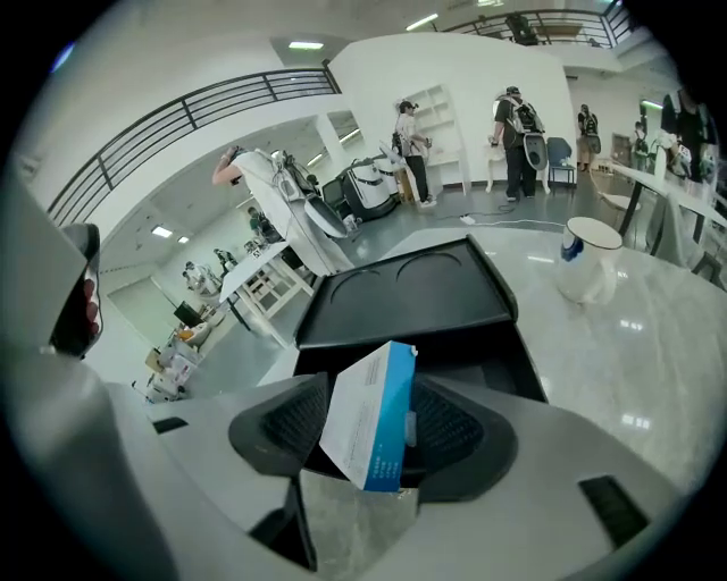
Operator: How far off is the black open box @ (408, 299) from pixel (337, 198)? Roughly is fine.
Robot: ~3.0 metres
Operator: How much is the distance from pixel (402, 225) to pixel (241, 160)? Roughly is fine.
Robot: ~2.2 metres
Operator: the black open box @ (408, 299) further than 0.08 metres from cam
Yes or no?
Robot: yes
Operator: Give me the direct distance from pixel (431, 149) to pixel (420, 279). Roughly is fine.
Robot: ~3.8 metres
